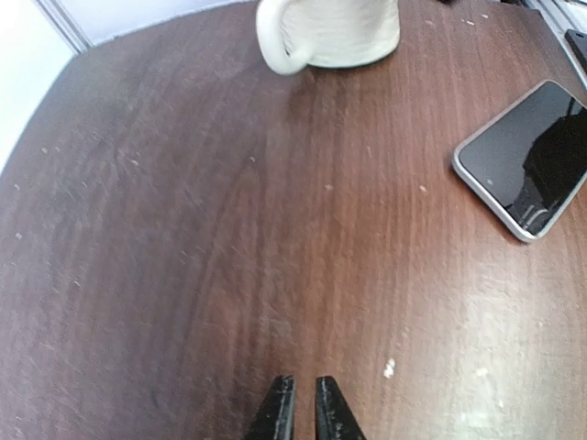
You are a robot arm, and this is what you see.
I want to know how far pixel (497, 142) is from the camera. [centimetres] about 16.3 centimetres
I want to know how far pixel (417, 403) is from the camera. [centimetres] about 12.7 centimetres
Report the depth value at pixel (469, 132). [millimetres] about 178 millimetres
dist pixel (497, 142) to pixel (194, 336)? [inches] about 8.5 inches
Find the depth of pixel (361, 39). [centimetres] about 19.4 centimetres
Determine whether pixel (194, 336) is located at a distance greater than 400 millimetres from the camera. no
